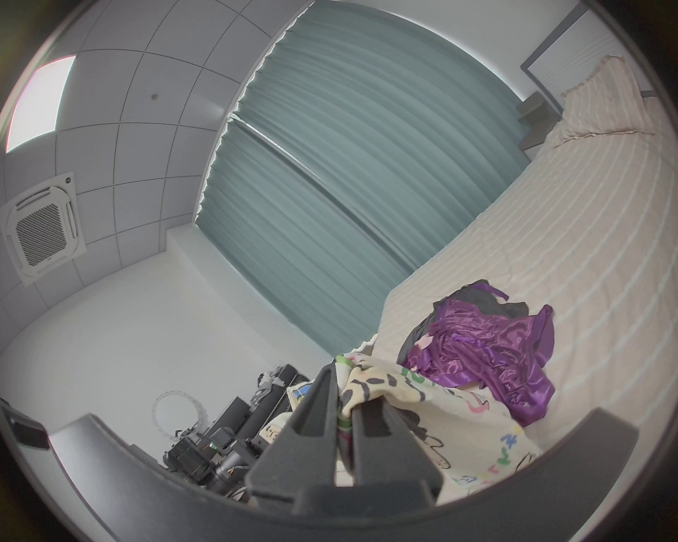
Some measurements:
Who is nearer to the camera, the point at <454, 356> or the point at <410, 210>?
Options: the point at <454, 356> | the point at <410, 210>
the point at <454, 356>
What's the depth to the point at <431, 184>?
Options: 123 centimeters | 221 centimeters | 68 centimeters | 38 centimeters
123 centimeters
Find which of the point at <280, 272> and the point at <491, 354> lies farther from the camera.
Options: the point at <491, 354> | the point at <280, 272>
the point at <280, 272>
